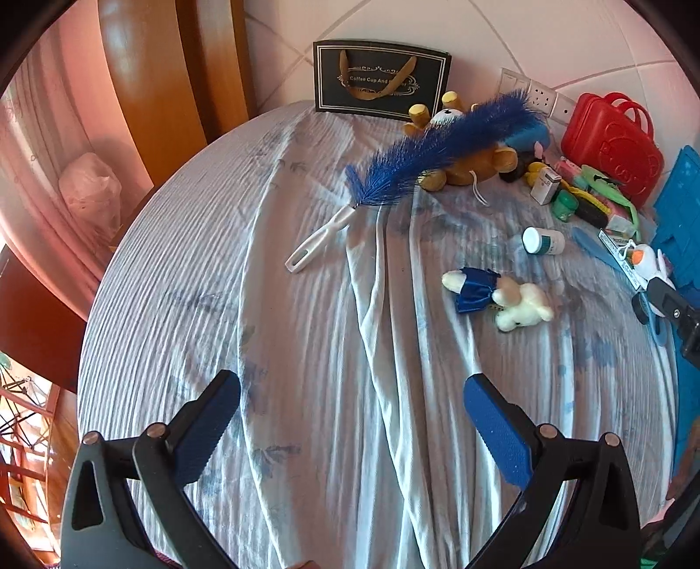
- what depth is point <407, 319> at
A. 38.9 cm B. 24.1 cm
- B
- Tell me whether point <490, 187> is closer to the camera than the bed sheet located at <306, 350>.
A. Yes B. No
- B
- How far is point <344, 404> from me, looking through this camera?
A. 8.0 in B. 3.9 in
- A
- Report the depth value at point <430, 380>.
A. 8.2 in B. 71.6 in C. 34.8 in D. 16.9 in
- A
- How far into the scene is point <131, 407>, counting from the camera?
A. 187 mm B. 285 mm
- A
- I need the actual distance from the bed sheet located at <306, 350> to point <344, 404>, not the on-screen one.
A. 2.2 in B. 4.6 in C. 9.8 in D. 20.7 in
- A
